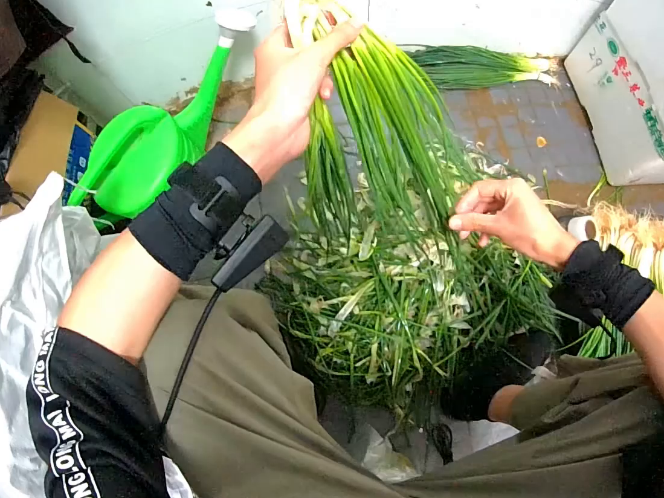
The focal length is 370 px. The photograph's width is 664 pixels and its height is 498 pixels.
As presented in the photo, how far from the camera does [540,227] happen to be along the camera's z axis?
329 millimetres

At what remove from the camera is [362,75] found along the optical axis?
0.311m

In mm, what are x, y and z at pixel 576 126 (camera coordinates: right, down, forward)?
(649, -357, 809)

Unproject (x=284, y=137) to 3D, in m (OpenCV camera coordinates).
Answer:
(-0.037, -0.083, 0.266)

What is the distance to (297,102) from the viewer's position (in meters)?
0.258

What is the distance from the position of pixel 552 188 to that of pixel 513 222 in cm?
56.5

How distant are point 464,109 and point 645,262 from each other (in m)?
0.556

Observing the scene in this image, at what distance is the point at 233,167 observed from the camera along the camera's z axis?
0.251 metres

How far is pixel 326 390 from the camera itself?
29.07 inches

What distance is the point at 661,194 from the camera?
27.83 inches

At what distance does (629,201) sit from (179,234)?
1.071m

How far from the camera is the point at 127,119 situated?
24.36 inches

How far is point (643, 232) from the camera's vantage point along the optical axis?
1.822ft

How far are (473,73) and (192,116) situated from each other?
0.682 meters

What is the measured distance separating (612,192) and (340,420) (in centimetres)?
91.6

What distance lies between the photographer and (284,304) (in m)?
0.777

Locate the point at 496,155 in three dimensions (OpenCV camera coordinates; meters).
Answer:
(0.385, -0.231, 0.803)
